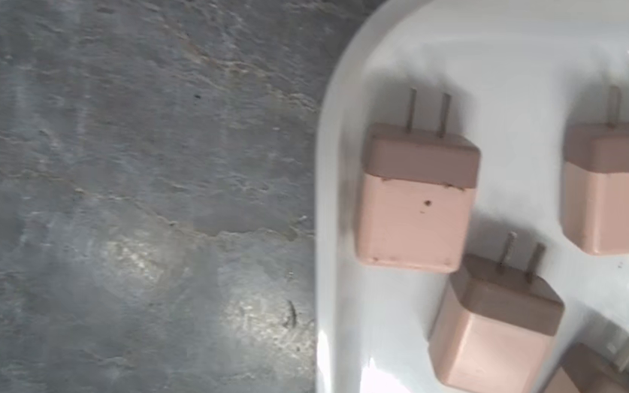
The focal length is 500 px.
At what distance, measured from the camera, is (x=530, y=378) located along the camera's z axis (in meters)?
0.193

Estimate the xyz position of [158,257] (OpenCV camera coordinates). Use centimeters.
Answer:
(-5.9, 2.2, 21.0)

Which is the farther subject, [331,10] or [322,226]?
[331,10]

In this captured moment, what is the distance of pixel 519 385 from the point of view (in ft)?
0.636

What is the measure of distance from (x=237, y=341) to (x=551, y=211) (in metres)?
0.142

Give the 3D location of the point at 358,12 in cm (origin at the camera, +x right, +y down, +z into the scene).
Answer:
(1.8, -6.6, 18.8)

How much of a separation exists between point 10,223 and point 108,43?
7.3cm

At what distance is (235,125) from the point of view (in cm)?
19.8

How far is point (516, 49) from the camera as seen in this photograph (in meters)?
0.187

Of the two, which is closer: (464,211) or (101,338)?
(464,211)

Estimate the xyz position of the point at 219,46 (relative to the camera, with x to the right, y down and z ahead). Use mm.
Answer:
(-33, -53, 191)

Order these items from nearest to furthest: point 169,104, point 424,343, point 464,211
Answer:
point 464,211 < point 169,104 < point 424,343

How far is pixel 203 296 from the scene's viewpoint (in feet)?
0.703

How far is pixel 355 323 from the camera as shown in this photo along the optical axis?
0.213m

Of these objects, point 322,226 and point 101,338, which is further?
point 101,338

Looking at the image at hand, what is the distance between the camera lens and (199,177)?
0.203 m

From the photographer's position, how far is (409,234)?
0.178 meters

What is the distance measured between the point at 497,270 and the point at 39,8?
0.628 feet

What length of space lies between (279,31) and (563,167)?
5.00 inches

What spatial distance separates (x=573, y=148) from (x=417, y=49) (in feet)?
0.238

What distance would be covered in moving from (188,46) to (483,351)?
0.506 ft

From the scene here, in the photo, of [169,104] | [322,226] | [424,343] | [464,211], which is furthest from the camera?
[424,343]

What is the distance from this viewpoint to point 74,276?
0.212 metres
